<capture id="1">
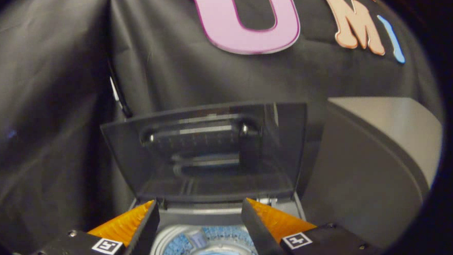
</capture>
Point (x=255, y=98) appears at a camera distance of 46.7 cm.
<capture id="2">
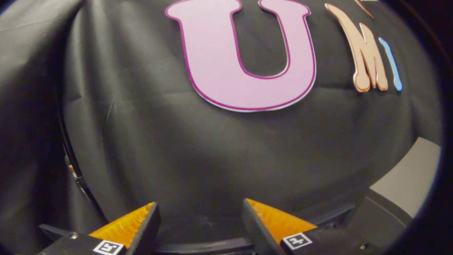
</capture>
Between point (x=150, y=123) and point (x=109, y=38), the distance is 23.2 cm.
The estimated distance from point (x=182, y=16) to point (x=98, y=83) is 22.0 cm.
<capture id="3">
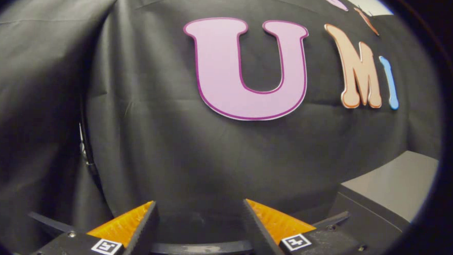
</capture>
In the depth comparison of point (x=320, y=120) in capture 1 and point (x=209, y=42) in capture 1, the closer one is point (x=209, y=42) in capture 1.
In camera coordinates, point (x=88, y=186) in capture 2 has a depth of 22.7 cm.
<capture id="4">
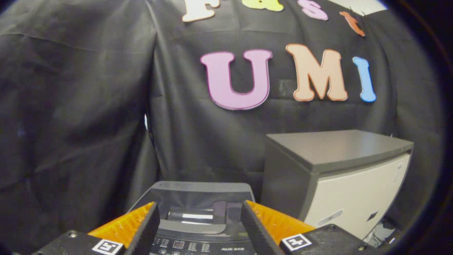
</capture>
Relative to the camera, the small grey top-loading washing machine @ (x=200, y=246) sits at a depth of 27.4 cm.
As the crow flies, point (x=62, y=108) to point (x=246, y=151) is 65.0 cm.
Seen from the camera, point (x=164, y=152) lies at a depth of 64.6 cm.
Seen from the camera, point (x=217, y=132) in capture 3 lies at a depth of 37.3 cm.
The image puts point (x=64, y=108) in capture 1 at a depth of 21.1 cm.
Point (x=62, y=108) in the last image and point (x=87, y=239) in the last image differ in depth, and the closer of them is point (x=87, y=239) in the last image.
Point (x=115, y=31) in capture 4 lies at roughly 40.2 cm from the camera.
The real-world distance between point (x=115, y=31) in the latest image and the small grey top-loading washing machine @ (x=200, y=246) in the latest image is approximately 77.8 cm.
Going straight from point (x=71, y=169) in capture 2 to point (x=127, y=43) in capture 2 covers 30.7 cm.
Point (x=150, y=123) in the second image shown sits 28.9 cm from the camera.
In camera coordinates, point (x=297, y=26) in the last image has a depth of 61.4 cm.
